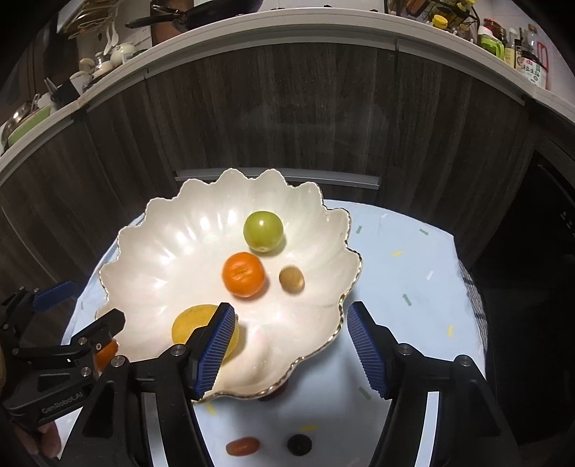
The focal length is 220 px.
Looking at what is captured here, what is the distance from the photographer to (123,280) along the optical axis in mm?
207

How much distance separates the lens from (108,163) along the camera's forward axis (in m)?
0.579

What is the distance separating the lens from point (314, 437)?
14.0cm

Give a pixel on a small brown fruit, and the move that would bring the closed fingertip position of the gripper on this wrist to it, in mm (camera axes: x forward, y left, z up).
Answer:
[291,279], offset (98, 0, 4)

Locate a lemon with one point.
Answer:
(190, 323)

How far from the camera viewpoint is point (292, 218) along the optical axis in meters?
0.278

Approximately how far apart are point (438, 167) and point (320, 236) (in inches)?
15.86

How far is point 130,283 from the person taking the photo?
215 mm

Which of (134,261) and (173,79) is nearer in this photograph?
(134,261)

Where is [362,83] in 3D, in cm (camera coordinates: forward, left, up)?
(33.0, -14.0, 32.4)

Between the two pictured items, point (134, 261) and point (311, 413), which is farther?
point (134, 261)

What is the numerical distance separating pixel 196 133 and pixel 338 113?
0.354 meters

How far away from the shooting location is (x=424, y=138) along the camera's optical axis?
38.0cm

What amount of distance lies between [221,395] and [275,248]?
0.186 metres

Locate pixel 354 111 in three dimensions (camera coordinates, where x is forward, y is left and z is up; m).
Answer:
(0.382, -0.132, 0.282)

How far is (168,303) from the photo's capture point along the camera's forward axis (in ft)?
0.753

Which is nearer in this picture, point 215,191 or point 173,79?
point 215,191

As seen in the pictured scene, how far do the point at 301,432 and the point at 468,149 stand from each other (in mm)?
600

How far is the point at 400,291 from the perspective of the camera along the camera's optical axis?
0.754 ft
